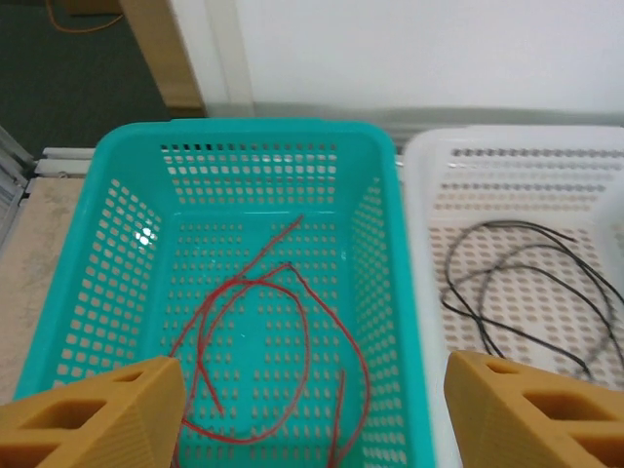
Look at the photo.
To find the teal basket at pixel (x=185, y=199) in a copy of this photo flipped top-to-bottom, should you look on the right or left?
left
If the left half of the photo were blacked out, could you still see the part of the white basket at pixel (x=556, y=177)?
yes
